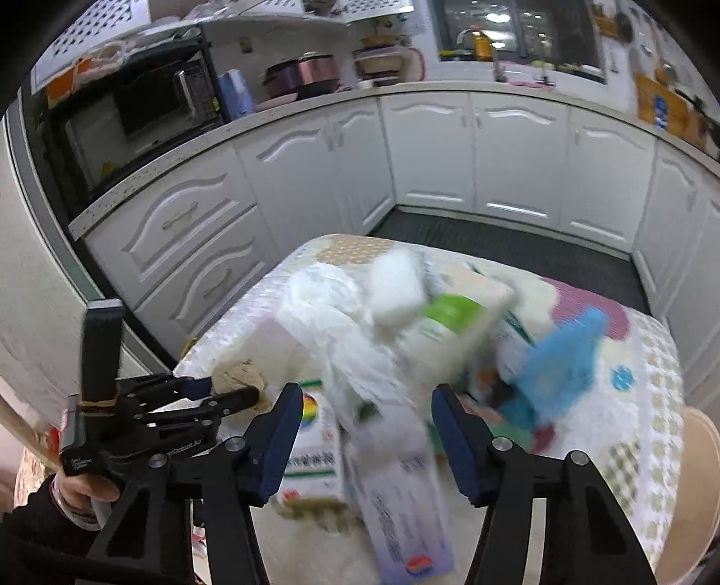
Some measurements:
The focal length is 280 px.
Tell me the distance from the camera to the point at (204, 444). It's roughly 0.141 m from the lens.
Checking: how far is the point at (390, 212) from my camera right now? It's about 1.557 m away.
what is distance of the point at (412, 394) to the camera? Depth: 0.157 m.
